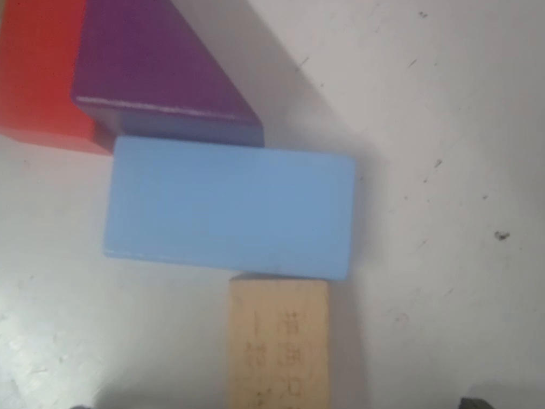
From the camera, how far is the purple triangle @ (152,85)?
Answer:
roughly 7.9cm
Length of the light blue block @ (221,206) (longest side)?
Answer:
roughly 5.8cm
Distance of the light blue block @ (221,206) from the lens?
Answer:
roughly 8.7cm
